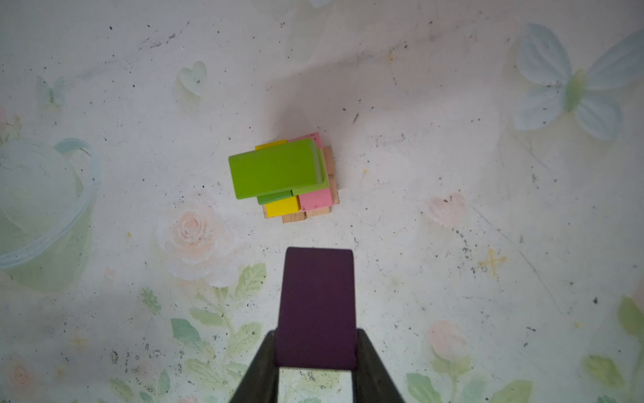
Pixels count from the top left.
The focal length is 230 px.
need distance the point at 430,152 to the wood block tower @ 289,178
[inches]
Approx. 5.9 inches
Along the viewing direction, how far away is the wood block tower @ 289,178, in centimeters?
Approx. 15.3 centimeters
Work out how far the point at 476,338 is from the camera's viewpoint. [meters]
Approx. 0.233 meters
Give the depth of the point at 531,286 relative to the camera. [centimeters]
Approx. 21.9 centimeters
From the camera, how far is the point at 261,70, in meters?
Approx. 0.235 meters
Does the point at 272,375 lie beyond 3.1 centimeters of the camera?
Yes
